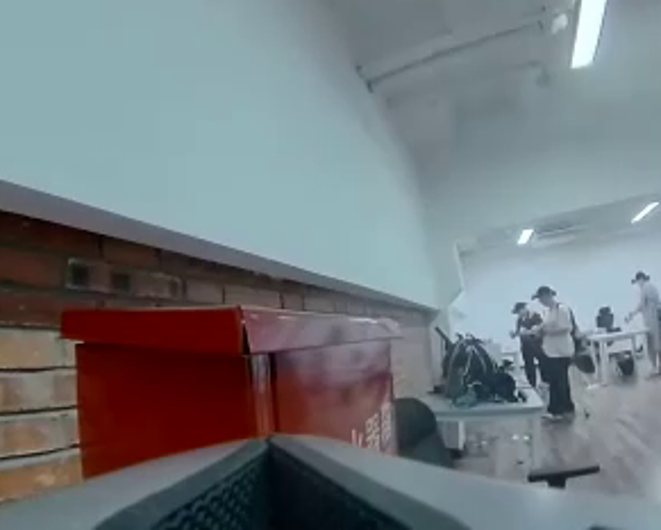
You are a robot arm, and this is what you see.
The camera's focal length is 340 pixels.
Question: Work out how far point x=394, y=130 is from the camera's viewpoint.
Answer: 2.749 m.

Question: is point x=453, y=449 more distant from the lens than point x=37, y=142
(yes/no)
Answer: Yes.

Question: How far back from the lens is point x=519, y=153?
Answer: 3.055 m.

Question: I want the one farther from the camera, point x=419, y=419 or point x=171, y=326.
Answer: Point x=419, y=419.

